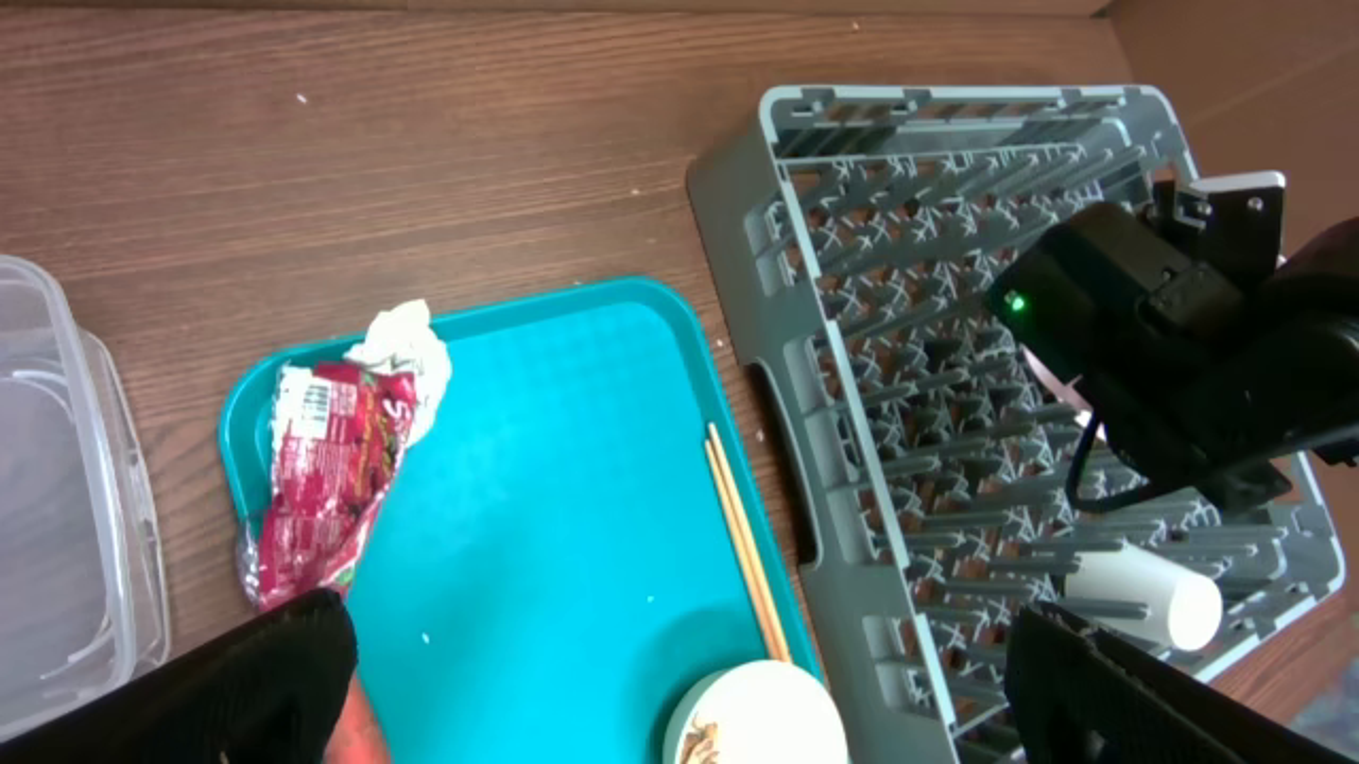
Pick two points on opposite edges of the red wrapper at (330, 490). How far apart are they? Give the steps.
Real size ~ 5.8 cm
Edge pixels: (271, 480), (380, 499)
Apparent size = sqrt((380 - 271)**2 + (499 - 480)**2) = 111 px
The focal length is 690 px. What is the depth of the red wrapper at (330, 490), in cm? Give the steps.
Distance = focal length * real size / apparent size = 690 * 5.8 / 111 = 36.1 cm
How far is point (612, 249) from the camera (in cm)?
50.7
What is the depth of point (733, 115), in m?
0.583
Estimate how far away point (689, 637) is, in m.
0.461
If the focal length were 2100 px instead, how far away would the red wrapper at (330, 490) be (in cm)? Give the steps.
Distance = focal length * real size / apparent size = 2100 * 5.8 / 111 = 109.7 cm
